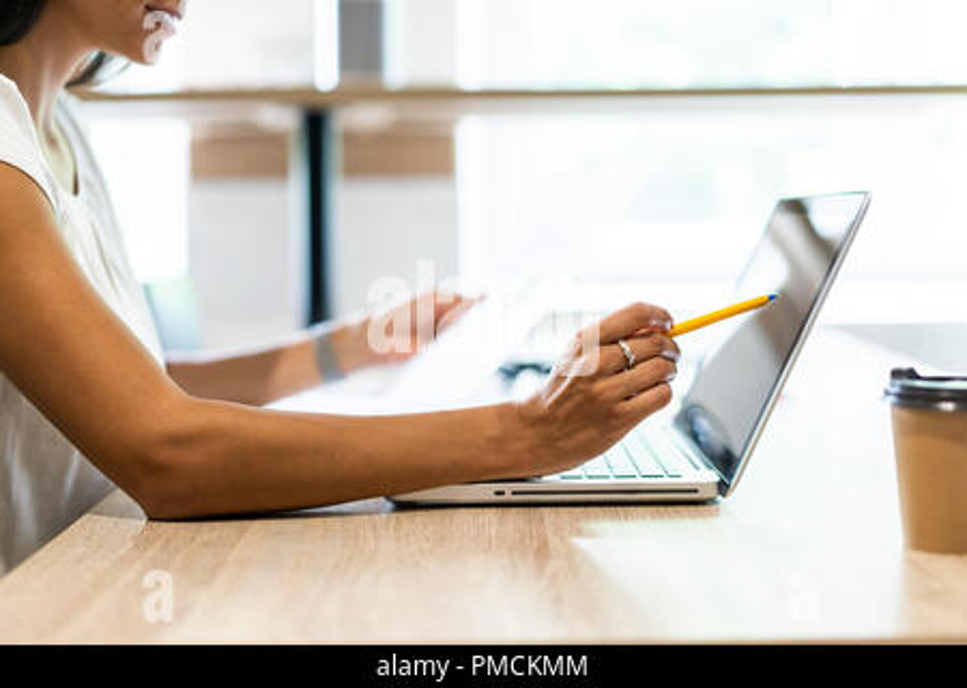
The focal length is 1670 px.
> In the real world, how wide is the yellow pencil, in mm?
6 mm
